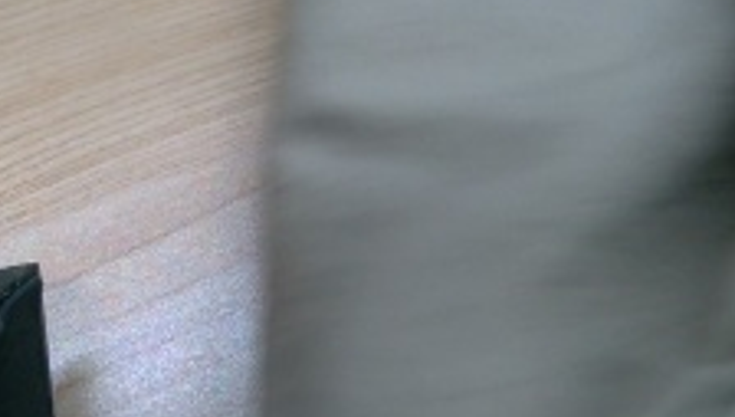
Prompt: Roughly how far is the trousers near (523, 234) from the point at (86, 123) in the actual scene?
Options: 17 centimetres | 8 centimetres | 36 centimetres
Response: 8 centimetres

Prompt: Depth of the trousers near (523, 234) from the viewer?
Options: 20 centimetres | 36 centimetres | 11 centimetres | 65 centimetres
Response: 11 centimetres

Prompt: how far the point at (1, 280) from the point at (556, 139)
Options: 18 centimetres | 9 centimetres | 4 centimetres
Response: 9 centimetres

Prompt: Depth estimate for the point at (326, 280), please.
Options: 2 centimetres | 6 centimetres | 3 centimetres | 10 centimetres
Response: 10 centimetres

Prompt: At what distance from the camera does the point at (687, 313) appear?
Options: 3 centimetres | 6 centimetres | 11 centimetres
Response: 11 centimetres

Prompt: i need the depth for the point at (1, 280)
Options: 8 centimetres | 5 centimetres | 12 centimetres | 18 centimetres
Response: 8 centimetres

